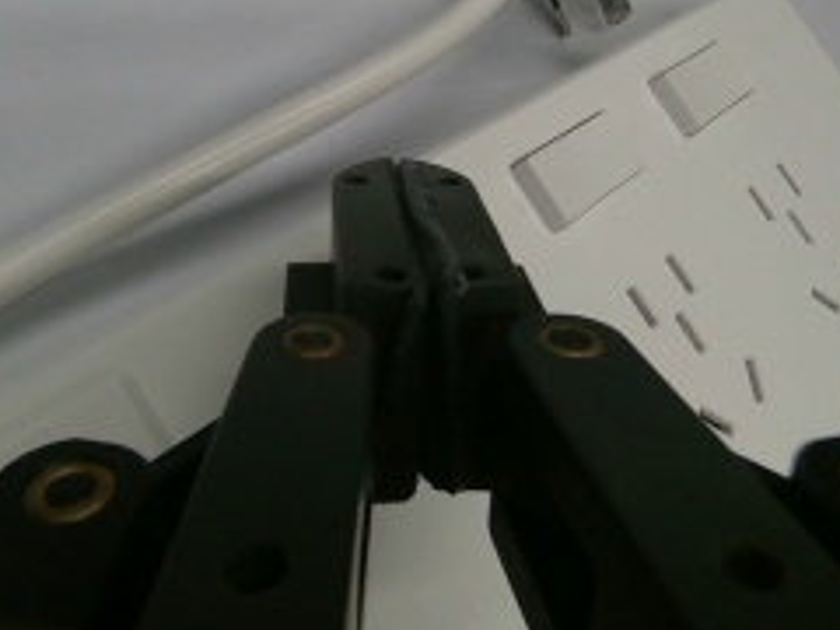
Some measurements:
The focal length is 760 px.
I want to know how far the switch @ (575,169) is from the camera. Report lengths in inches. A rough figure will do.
5 inches

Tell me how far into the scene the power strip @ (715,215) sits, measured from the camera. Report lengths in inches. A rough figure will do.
6 inches

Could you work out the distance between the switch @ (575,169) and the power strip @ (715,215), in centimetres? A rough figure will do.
3 centimetres

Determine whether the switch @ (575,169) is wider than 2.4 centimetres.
no

